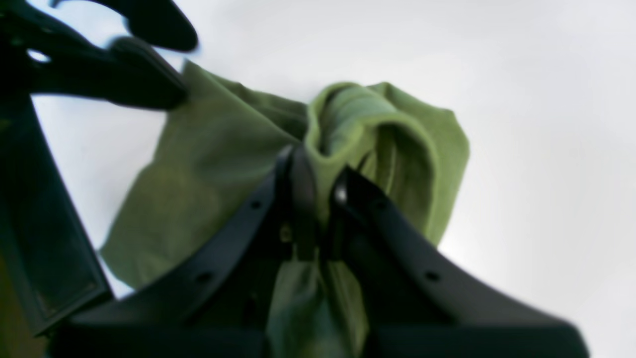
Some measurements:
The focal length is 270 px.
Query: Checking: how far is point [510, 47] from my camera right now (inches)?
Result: 7.3
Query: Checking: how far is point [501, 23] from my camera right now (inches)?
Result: 7.4
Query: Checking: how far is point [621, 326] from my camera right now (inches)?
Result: 6.3
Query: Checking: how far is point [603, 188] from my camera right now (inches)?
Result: 6.7
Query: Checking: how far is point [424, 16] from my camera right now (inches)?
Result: 7.7
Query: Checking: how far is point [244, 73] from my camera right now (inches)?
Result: 8.2
